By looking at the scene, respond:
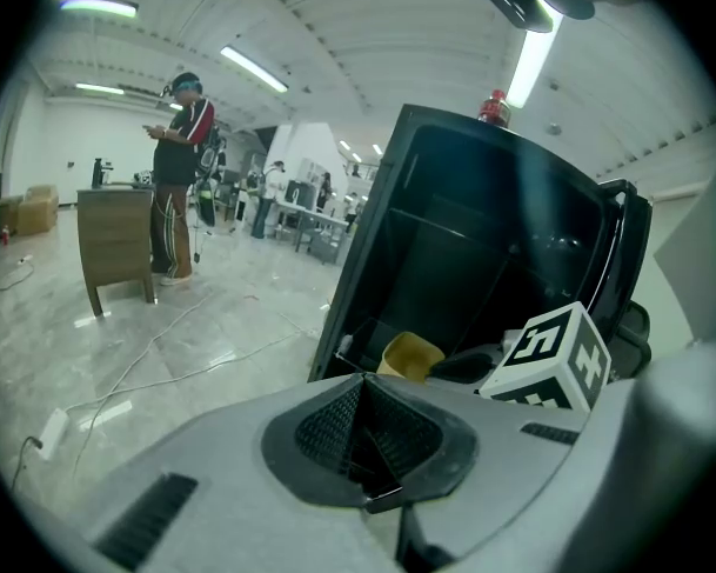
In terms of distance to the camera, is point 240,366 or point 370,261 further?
point 240,366

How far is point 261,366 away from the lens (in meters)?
0.85

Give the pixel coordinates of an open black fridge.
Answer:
[482, 242]

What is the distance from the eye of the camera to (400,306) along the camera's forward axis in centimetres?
55.3

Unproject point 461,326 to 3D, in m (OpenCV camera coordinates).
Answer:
(0.317, 0.123, 0.496)

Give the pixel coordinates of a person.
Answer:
(178, 180)

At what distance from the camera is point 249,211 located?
3.10 metres

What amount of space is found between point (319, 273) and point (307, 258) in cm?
63.0

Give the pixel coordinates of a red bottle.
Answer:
[495,106]

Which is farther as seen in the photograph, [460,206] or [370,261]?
[460,206]

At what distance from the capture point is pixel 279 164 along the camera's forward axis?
273.4 centimetres

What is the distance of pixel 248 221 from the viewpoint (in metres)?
3.17

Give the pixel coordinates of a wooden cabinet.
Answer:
[116,238]

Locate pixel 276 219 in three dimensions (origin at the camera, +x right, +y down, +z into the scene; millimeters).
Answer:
(-1627, -1349, 3263)

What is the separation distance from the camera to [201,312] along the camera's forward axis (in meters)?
0.96

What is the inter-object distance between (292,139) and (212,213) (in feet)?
10.06

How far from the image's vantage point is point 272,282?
171.3 centimetres

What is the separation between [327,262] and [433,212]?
2.67 m

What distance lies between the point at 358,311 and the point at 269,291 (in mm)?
1469

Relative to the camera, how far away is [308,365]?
0.98m

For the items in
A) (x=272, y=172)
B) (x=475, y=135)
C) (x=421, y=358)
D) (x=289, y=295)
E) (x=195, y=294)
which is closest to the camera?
(x=475, y=135)
